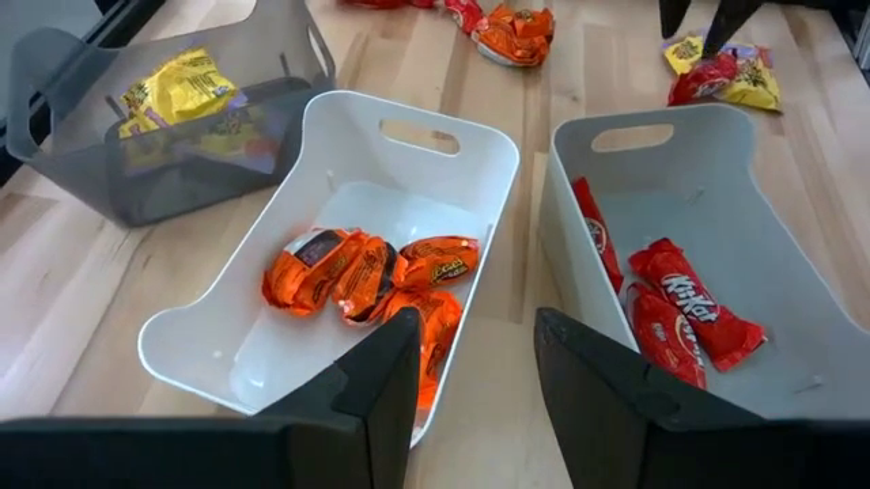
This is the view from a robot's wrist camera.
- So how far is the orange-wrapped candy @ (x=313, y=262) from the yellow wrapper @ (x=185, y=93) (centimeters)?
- about 18.7 centimeters
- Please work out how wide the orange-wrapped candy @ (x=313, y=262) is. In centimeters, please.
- about 3.6 centimeters
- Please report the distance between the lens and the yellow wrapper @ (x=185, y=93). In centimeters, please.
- about 33.8 centimeters
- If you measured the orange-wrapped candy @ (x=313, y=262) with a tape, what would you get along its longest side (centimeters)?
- about 5.9 centimeters
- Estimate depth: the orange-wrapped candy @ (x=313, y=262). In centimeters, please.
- about 27.2 centimeters
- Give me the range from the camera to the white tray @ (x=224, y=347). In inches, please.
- about 10.1 inches
